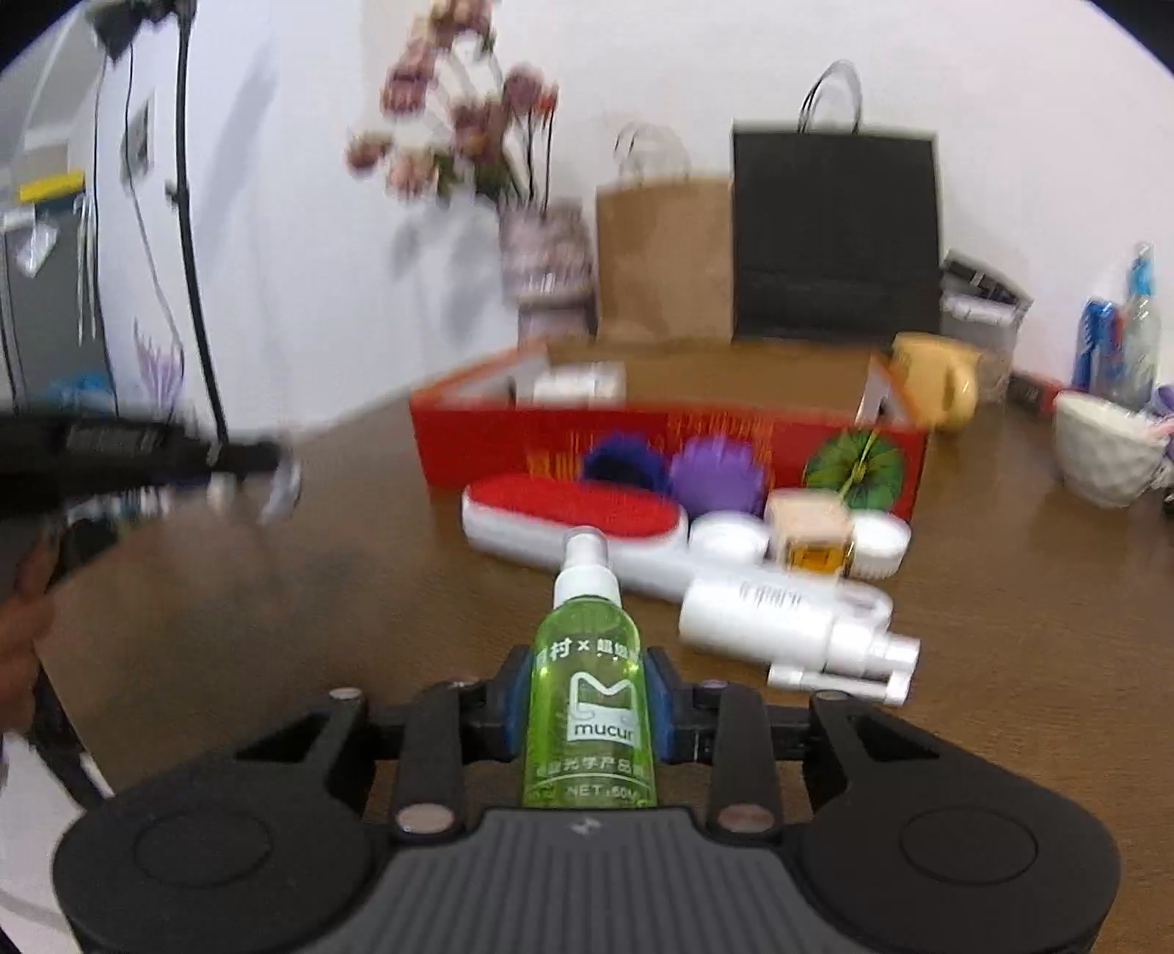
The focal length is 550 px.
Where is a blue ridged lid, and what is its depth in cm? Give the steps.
Position in the image: (624, 455)
Endpoints: (588, 453), (666, 468)
Apparent size = sqrt((666 - 588)**2 + (468 - 453)**2) = 79 px
Real size ~ 4.6 cm
Depth = focal length * real size / apparent size = 550 * 4.6 / 79 = 32.0 cm
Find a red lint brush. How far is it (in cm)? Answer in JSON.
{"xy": [576, 506], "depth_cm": 28.5}
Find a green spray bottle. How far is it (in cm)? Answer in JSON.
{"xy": [587, 697], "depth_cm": 11.6}
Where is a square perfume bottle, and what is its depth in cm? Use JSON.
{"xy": [811, 539], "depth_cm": 23.9}
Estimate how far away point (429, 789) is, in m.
0.062
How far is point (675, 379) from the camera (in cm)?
50.9
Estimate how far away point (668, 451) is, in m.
0.304
